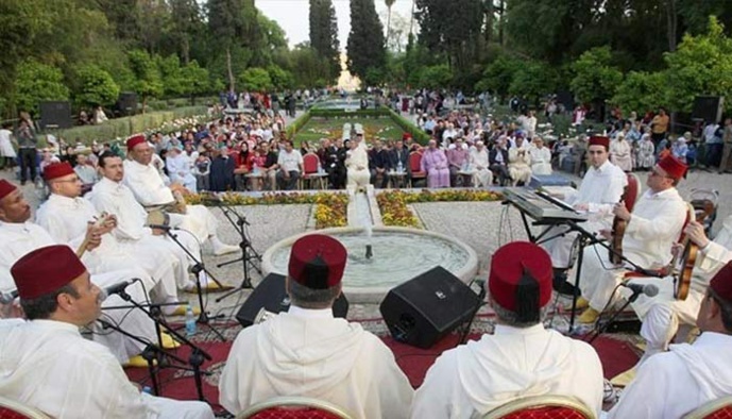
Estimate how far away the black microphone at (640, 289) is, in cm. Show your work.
Opposite edges: (623, 284), (658, 292)
Real size across the line of sight ≈ 28.5 cm
Size in pixels = √((658 - 623)² + (292 - 284)²) = 36 px
Focal length ≈ 550 px
Depth = focal length · real size / size in pixels = 550 · 28.5 / 36 = 435.4 cm
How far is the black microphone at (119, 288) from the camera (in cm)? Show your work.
Opposite edges: (104, 291), (136, 280)
Real size across the line of sight ≈ 25.0 cm
Size in pixels = √((136 - 104)² + (291 - 280)²) = 34 px
Depth = focal length · real size / size in pixels = 550 · 25.0 / 34 = 404.4 cm
